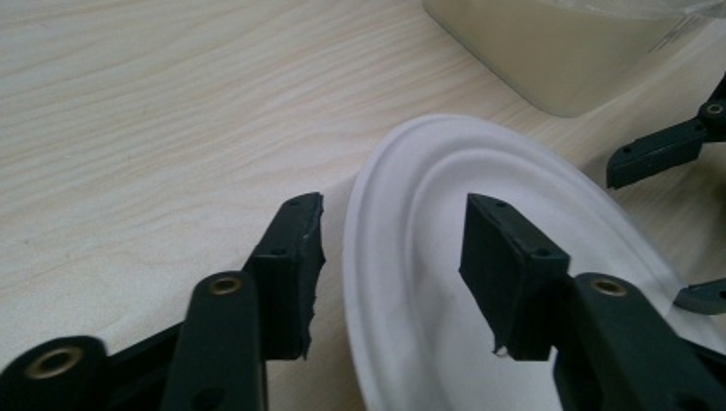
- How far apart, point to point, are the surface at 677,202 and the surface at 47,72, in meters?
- about 0.331 meters
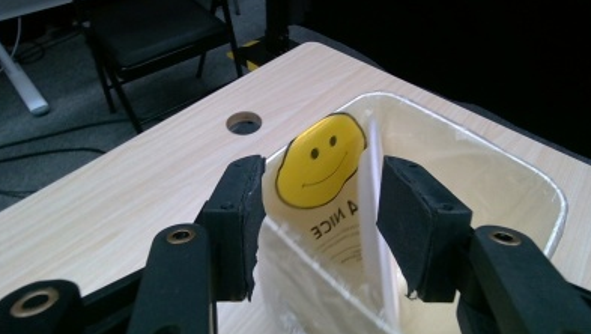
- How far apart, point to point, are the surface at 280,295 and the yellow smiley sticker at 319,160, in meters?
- about 0.099 meters
